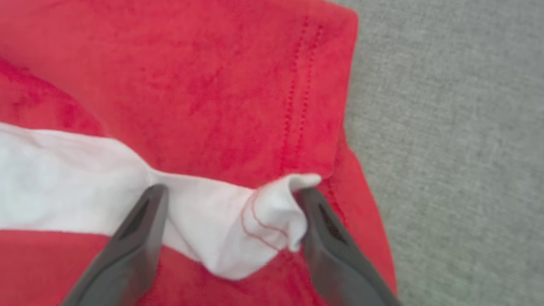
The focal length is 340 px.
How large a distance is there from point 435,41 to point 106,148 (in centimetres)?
12.4

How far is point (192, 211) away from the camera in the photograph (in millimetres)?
98

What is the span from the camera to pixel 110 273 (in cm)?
6.8

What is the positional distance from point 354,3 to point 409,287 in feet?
0.361

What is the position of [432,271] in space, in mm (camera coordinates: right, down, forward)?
(47, 35, 100)

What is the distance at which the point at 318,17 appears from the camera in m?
0.116

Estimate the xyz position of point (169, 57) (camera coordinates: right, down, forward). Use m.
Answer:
(-0.035, -0.033, 0.113)

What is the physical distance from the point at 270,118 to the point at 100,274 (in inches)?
2.73

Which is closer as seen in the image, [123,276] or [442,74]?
[123,276]

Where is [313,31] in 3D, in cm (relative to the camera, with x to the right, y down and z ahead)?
(1.4, -4.0, 11.7)

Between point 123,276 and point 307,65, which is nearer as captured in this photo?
point 123,276

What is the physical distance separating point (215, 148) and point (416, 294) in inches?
2.94

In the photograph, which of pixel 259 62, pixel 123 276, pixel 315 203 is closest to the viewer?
pixel 123 276

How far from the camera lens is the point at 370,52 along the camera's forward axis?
13.3 cm

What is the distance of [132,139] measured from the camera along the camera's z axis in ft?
0.340

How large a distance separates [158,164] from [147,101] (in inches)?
0.85

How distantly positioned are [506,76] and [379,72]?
1.73 inches

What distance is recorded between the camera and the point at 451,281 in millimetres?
99

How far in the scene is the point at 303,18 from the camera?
0.116 m

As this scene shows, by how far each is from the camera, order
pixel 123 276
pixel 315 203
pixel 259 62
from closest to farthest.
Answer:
pixel 123 276 → pixel 315 203 → pixel 259 62

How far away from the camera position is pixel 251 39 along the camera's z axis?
0.379 ft

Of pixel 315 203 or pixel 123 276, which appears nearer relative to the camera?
pixel 123 276

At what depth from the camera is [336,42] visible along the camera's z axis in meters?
0.117
